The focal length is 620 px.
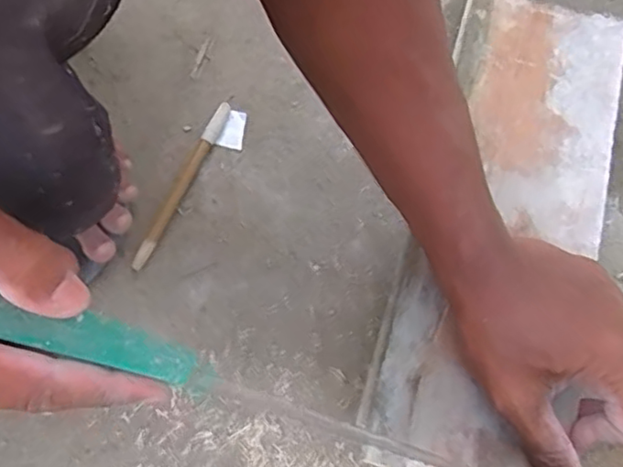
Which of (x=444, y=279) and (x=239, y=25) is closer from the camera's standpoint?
(x=444, y=279)

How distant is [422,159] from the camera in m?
0.293

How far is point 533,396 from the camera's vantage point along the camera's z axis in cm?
30.6

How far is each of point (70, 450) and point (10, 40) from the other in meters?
0.318

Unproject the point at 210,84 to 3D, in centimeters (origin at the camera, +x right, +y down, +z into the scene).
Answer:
(-8.1, -12.0, 49.8)

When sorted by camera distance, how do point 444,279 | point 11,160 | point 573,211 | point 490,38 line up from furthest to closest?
1. point 490,38
2. point 573,211
3. point 444,279
4. point 11,160

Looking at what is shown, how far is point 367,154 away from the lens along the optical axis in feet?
1.022

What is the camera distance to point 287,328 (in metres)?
0.424

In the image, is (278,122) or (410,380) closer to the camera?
(410,380)

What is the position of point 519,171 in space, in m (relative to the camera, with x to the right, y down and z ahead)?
(0.128, -0.038, 0.385)

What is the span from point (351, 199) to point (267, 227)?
6.4 cm

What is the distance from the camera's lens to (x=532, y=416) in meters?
0.307

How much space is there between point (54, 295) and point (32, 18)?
0.098 meters

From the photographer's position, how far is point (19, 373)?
215 millimetres

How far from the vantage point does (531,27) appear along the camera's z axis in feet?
1.395

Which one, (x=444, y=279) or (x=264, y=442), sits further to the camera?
(x=264, y=442)

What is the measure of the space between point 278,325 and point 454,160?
7.30 inches

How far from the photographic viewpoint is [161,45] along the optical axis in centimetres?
51.6

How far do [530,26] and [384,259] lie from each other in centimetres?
18.9

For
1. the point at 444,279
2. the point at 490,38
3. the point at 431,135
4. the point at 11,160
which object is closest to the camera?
the point at 11,160

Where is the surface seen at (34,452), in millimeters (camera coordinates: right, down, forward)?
(-179, 142, 406)

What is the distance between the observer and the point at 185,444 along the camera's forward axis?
1.317 feet

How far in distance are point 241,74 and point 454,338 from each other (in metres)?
0.273
